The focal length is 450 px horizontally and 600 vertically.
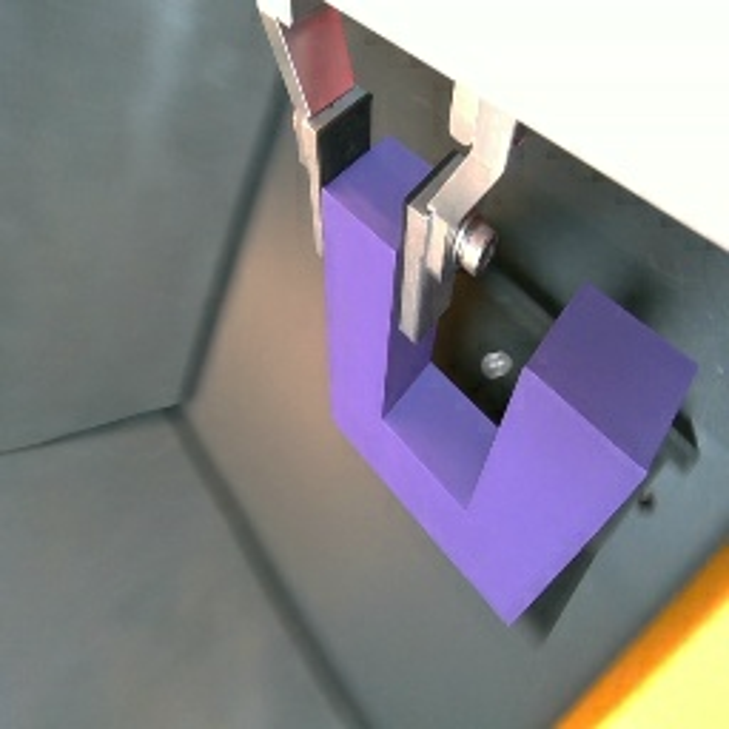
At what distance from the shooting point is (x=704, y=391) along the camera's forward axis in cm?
17.9

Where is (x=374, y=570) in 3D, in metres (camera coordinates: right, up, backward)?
(0.011, -0.097, -0.278)

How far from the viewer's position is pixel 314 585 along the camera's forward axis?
308 mm

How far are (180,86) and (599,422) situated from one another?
289mm

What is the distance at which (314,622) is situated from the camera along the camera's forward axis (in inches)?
12.21

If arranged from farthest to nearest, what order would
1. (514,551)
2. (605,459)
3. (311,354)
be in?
(311,354)
(514,551)
(605,459)

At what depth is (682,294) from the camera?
181 mm

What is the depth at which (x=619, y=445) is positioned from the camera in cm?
9.3

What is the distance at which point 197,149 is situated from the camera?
0.977 ft

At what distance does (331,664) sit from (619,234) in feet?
0.859

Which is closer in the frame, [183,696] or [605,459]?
[605,459]

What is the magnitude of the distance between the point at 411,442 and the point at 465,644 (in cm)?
12.9

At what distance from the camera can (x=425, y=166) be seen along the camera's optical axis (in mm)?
132

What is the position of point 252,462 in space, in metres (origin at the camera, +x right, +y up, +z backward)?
(-0.079, -0.056, -0.337)

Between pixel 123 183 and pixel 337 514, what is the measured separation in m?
0.223

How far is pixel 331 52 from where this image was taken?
0.120 metres

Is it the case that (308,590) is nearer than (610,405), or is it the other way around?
(610,405)

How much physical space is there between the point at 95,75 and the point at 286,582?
284mm

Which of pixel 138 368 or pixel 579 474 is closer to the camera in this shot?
pixel 579 474

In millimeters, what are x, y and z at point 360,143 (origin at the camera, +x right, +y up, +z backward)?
(1, 50, -135)

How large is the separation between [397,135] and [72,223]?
23.2 centimetres

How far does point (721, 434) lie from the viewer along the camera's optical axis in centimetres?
17.7

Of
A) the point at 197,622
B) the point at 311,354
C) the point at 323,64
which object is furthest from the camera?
the point at 197,622
